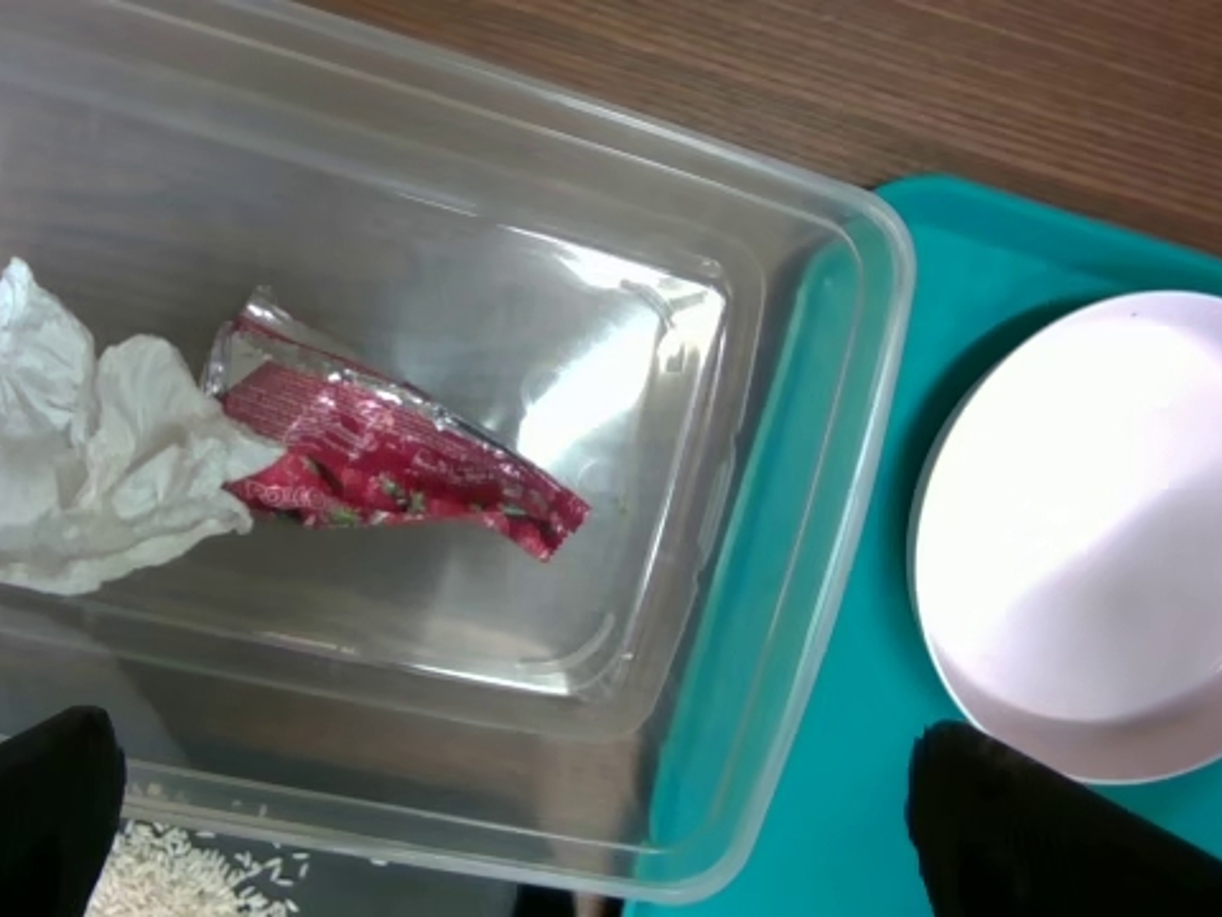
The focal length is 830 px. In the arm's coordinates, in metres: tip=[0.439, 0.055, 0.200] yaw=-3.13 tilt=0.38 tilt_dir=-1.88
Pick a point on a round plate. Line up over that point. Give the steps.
Round plate: at (1123, 505)
Going straight down, the gripper lands at: (448, 517)
Offset right in the picture ≈ 0.262 m
Offset up in the picture ≈ -0.002 m
Picture right, in the arm's axes = (cos(yaw), sin(yaw)) = (cos(-3.13), sin(-3.13)) = (-1.000, -0.012)
Picture up, in the arm's axes = (-sin(yaw), cos(yaw)) = (0.012, -1.000)
Move = offset right × picture right + offset up × picture up = 0.262 × (-1.000, -0.012) + (-0.002) × (0.012, -1.000) = (-0.262, -0.001) m
Goal = tip + move = (0.439, 0.055) + (-0.262, -0.001) = (0.177, 0.054) m
Length of the move = √((-0.262)² + (-0.001)²) = 0.262 m
Lined up before the move (within 0.02 m)? 0.262 ≥ 0.02, so no
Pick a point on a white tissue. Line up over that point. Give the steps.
White tissue: at (118, 449)
Going straight down, the gripper lands at: (448, 517)
Offset right in the picture ≈ -0.096 m
Offset up in the picture ≈ 0.023 m
Picture right, in the arm's axes = (cos(yaw), sin(yaw)) = (cos(-3.13), sin(-3.13)) = (-1.000, -0.012)
Picture up, in the arm's axes = (-sin(yaw), cos(yaw)) = (0.012, -1.000)
Move = offset right × picture right + offset up × picture up = -0.096 × (-1.000, -0.012) + 0.023 × (0.012, -1.000) = (0.096, -0.022) m
Goal = tip + move = (0.439, 0.055) + (0.096, -0.022) = (0.535, 0.033) m
Length of the move = √(0.096² + (-0.022)²) = 0.098 m
Lined up before the move (within 0.02 m)? 0.098 ≥ 0.02, so no
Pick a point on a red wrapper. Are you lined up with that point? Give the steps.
Red wrapper: at (390, 462)
Going straight down, the gripper lands at: (448, 517)
Offset right in the picture ≈ -0.018 m
Offset up in the picture ≈ 0.018 m
Picture right, in the arm's axes = (cos(yaw), sin(yaw)) = (cos(-3.13), sin(-3.13)) = (-1.000, -0.012)
Picture up, in the arm's axes = (-sin(yaw), cos(yaw)) = (0.012, -1.000)
Move = offset right × picture right + offset up × picture up = -0.018 × (-1.000, -0.012) + 0.018 × (0.012, -1.000) = (0.018, -0.018) m
Goal = tip + move = (0.439, 0.055) + (0.018, -0.018) = (0.457, 0.037) m
Length of the move = √(0.018² + (-0.018)²) = 0.025 m
Lined up (within 0.02 m)? 0.025 ≥ 0.02, so no
